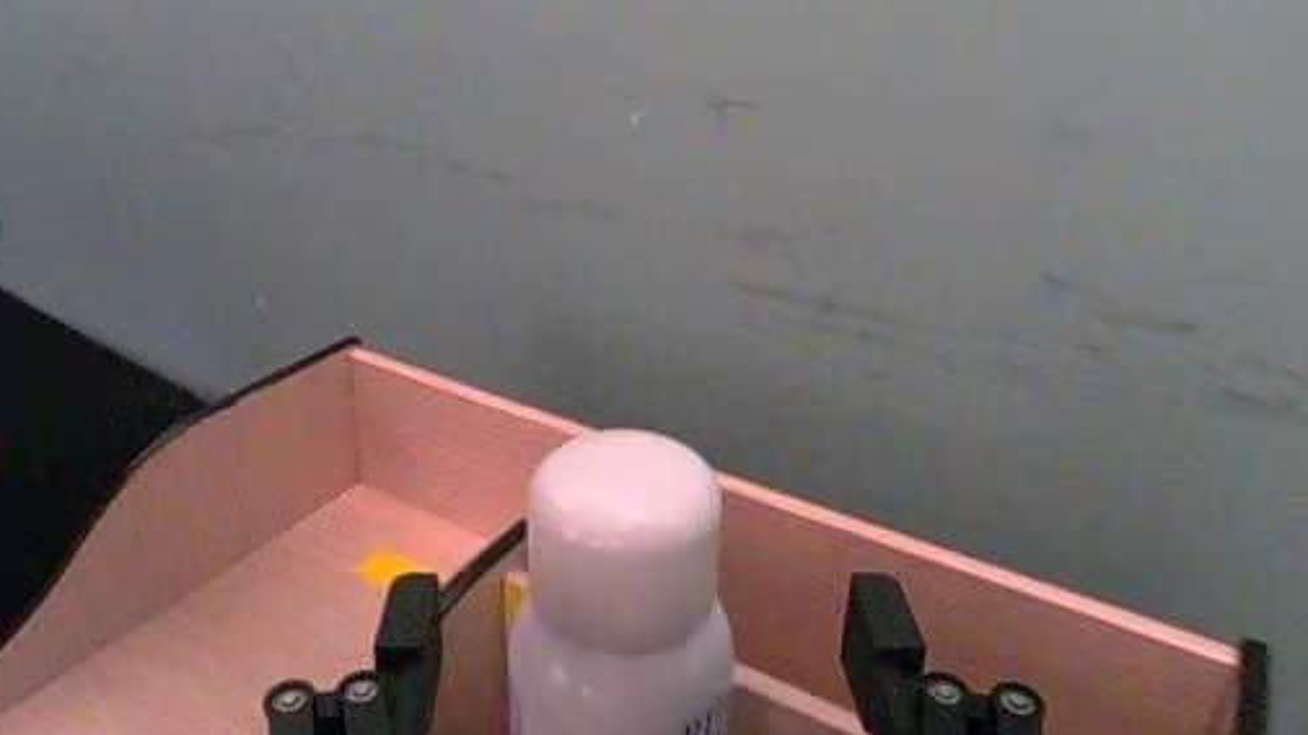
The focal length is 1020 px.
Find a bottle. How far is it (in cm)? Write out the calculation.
Position in the image: (622, 656)
Endpoints: (513, 630), (728, 623)
Span in the image = sqrt((728 - 513)^2 + (630 - 623)^2) = 215 px
Real span ≈ 4.1 cm
Depth = focal length * real span / span in the image = 1020 * 4.1 / 215 = 19.5 cm
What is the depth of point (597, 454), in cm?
18.9
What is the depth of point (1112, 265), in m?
0.27
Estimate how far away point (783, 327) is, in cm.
34.3
